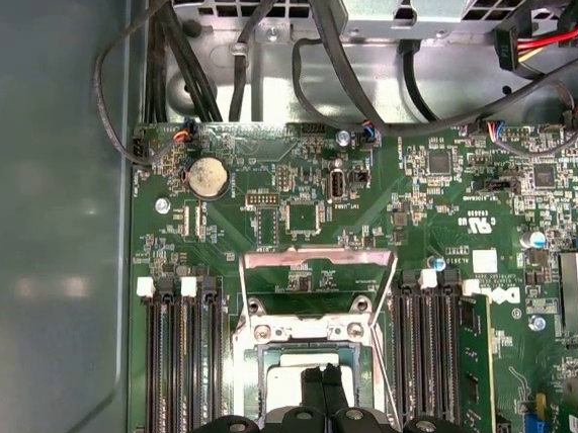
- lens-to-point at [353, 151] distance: 8.4 inches.
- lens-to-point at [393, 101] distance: 9.1 inches.
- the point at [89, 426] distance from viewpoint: 6.4 inches.
